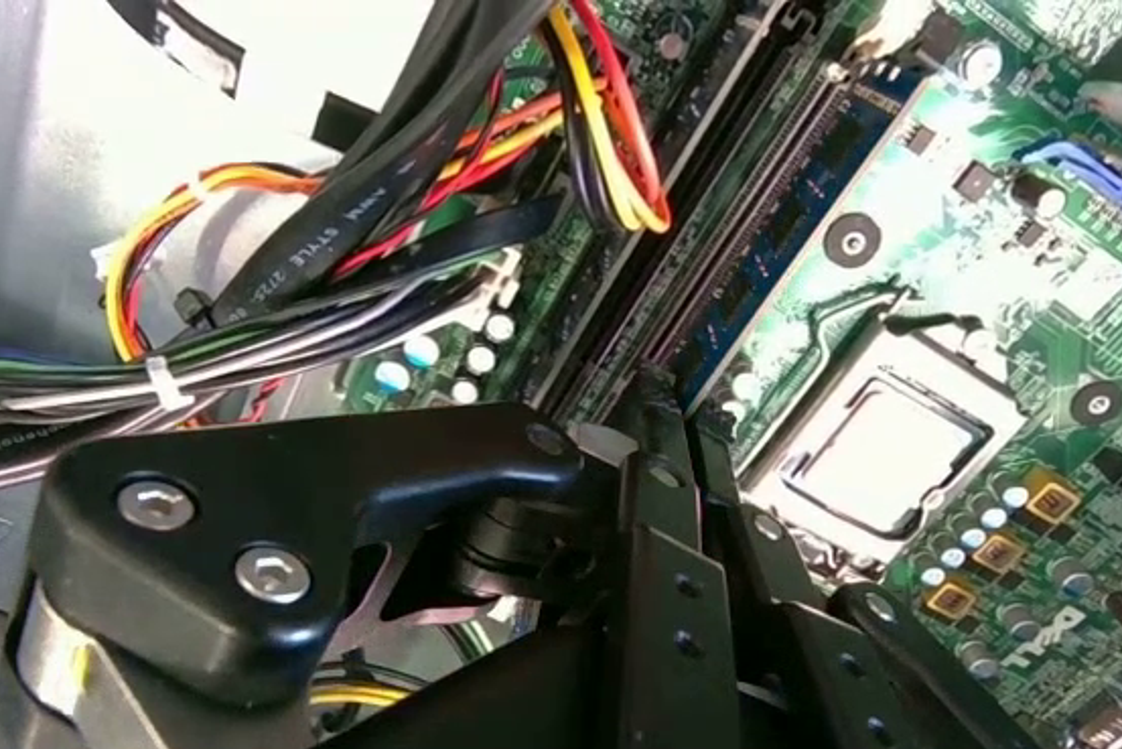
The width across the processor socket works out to 0.054 m.
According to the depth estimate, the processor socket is 0.187 m from the camera.
